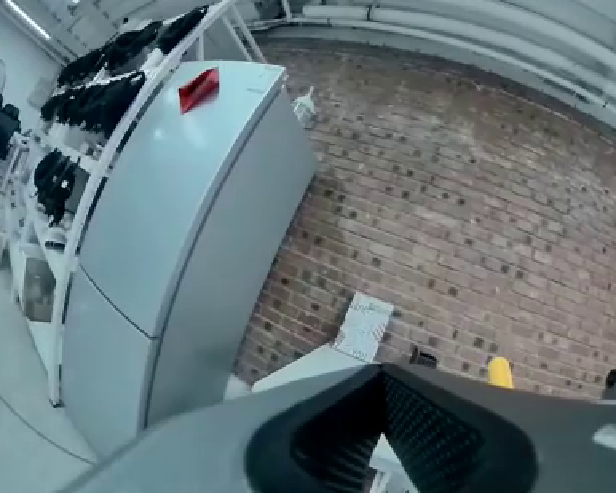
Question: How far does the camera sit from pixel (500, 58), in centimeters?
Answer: 87.2 cm.

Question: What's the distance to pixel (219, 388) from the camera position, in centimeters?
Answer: 104.9 cm.

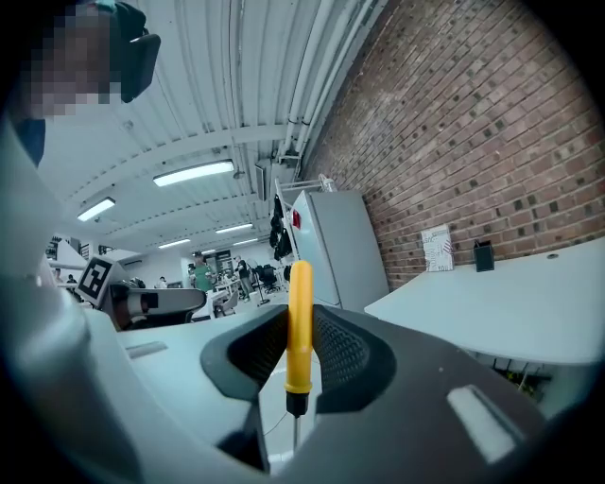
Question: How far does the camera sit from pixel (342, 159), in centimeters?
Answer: 141.5 cm.

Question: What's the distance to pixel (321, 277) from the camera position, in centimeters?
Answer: 104.1 cm.

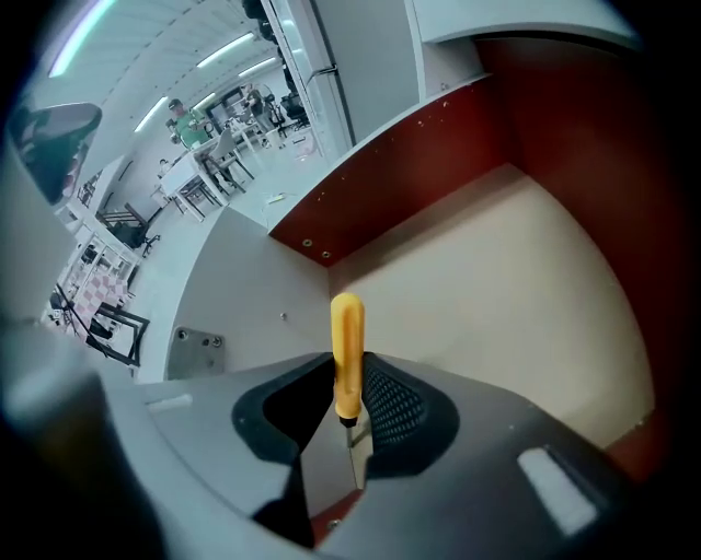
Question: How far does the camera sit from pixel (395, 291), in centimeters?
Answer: 17.2 cm.

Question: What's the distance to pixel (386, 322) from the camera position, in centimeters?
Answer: 16.7 cm.

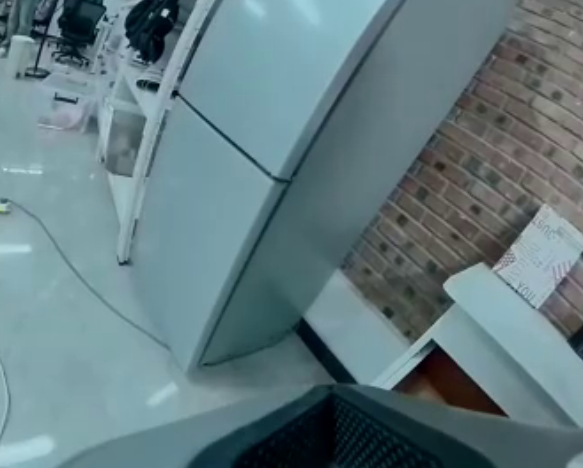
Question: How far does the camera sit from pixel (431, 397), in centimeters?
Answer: 39.4 cm.

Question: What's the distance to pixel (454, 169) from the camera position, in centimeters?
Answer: 80.0 cm.

